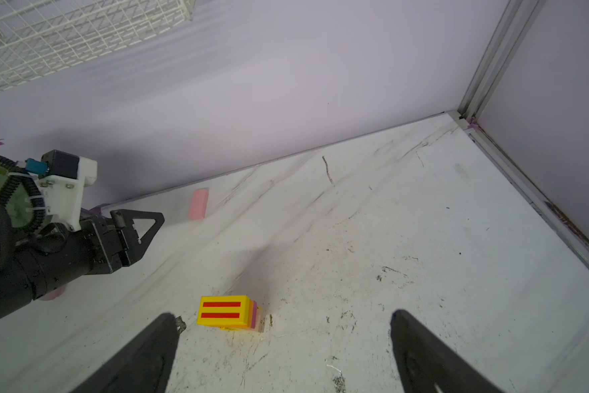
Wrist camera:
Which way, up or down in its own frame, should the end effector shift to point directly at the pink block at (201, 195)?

The gripper should go down.

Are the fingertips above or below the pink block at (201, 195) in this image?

In the image, the fingertips are below the pink block at (201, 195).

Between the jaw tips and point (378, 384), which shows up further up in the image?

The jaw tips are further up in the image.

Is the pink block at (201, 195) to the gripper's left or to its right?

Easy: left.

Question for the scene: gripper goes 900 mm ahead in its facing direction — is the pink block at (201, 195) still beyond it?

No.

